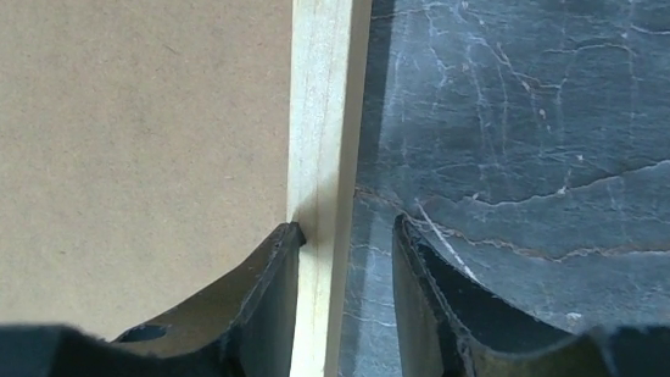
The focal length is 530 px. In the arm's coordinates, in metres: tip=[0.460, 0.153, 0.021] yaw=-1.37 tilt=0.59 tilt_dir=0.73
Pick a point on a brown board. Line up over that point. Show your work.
Brown board: at (63, 9)
Going straight down, the gripper lands at: (353, 219)
Error right in the image ≈ -0.091 m
Error up in the image ≈ 0.059 m
Image right, in the arm's axes = (cos(yaw), sin(yaw)) = (cos(-1.37), sin(-1.37)) = (0.199, -0.980)
Image up, in the arm's axes = (-sin(yaw), cos(yaw)) = (0.980, 0.199)
Move = error right × image right + error up × image up = -0.091 × (0.199, -0.980) + 0.059 × (0.980, 0.199) = (0.040, 0.101) m
Target = tip + move = (0.460, 0.153) + (0.040, 0.101) = (0.500, 0.254) m
Distance to move = √(0.040² + 0.101²) = 0.109 m
Lined up already (within 0.02 m)? 0.109 ≥ 0.02, so no
